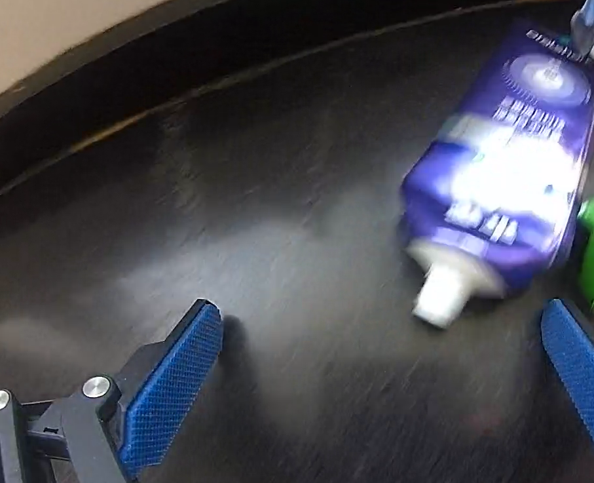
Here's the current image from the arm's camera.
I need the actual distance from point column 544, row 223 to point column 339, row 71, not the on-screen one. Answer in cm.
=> Around 10.4 cm, point to point.
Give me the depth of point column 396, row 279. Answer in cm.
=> I'd say 12.1 cm.
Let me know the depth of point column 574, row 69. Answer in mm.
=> Maybe 120 mm.
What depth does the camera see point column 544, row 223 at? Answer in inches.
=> About 3.7 in from the camera.
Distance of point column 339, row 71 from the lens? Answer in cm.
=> Its depth is about 15.6 cm.
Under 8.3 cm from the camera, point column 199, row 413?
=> no
